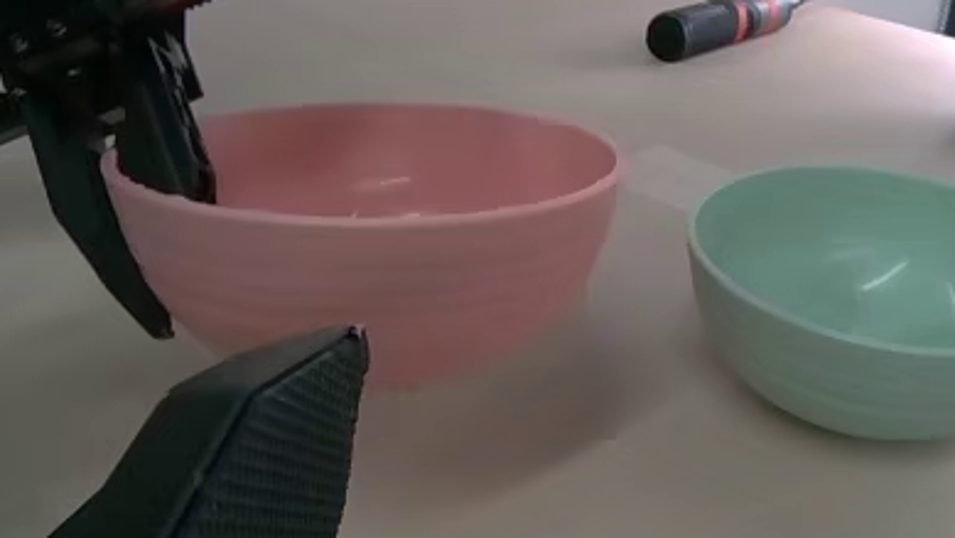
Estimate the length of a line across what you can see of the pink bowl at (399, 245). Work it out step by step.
Real span ≈ 12.7 cm
Edges: (131, 245), (602, 245)
Apparent span = 602 - 131 = 471 px
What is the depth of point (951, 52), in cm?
73.7
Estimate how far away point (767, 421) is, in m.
0.31
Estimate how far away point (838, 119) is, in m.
0.58
